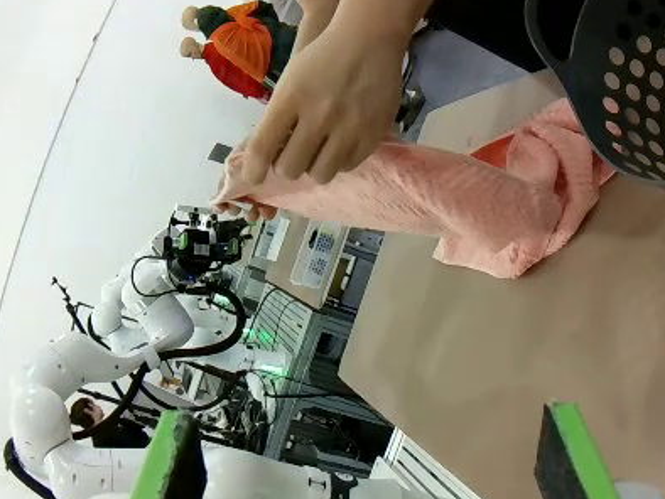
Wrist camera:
Next, the distance between the towel located at [480, 199] and point [71, 159]. Tell me briefly.
Answer: Approximately 4.22m.
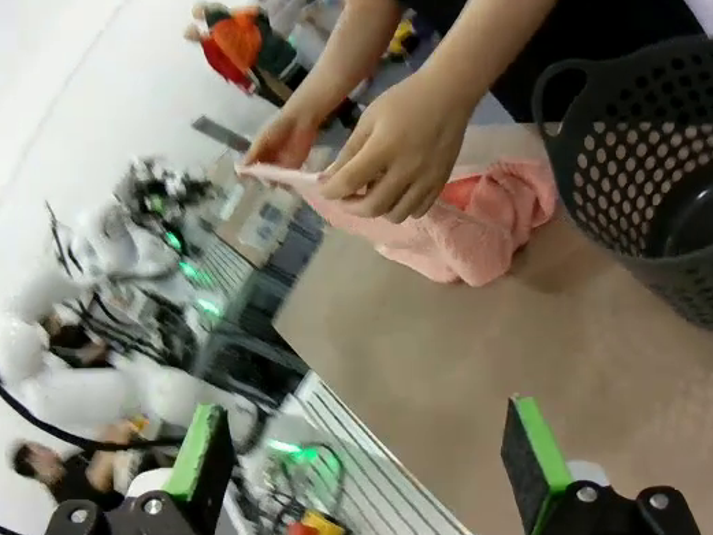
Next, the distance between the towel located at [456, 229] and the basket located at [675, 163]. Tell me briefly.
Answer: Approximately 0.29m.
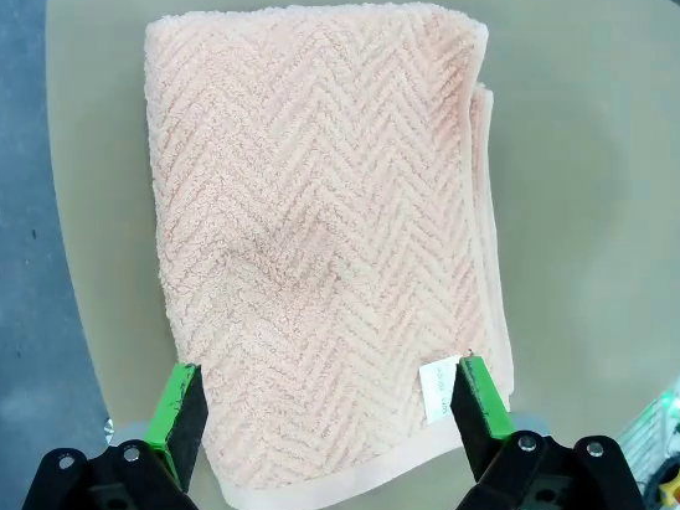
Next, the distance between point [611, 392] and the small white tag located at [438, 390]. Tell me briefly.
Answer: Approximately 0.31m.
